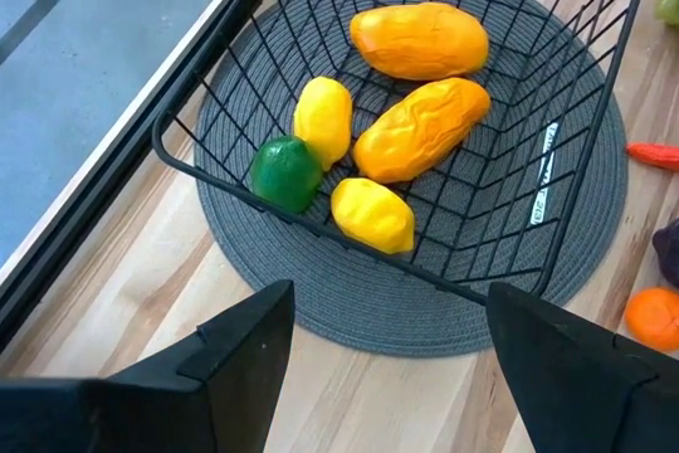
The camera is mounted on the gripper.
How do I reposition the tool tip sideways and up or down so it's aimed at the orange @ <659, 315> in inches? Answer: Translate 7.8in right and 3.8in down.
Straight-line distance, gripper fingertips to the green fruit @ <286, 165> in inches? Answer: 7.5in.
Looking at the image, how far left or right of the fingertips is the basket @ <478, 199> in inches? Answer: Roughly 3.3in right for the basket @ <478, 199>.
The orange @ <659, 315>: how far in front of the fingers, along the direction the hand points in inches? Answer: The orange @ <659, 315> is 5.9in ahead.
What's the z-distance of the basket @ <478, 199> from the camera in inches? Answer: The camera is 13.1in from the basket @ <478, 199>.
